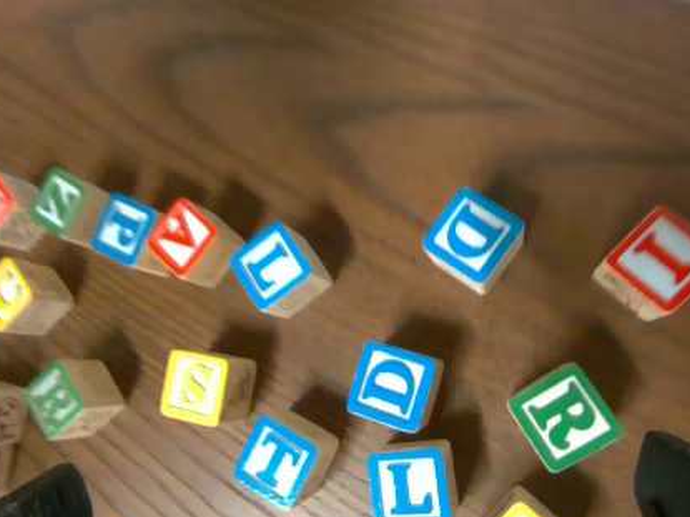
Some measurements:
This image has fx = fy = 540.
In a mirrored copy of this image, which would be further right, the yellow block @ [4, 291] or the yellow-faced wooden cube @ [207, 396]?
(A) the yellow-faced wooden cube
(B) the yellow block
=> B
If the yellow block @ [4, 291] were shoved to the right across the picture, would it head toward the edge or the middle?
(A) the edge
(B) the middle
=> B
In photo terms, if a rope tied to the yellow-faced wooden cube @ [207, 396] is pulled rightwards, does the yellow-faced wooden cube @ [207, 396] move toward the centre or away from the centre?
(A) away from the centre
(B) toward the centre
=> B
